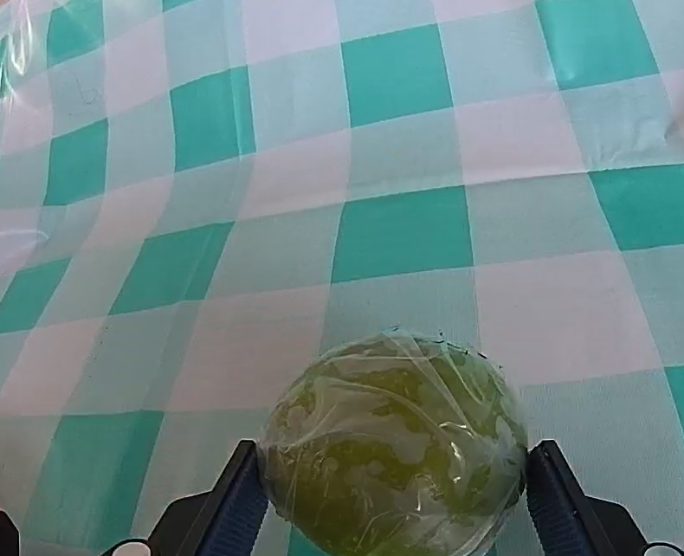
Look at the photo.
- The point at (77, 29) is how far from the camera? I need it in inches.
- About 13.3 inches.
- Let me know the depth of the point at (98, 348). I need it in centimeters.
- About 22.5 centimeters.
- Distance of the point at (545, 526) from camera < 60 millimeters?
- No.
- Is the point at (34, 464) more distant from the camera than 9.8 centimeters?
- Yes.
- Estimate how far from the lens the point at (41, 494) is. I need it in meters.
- About 0.171 meters.
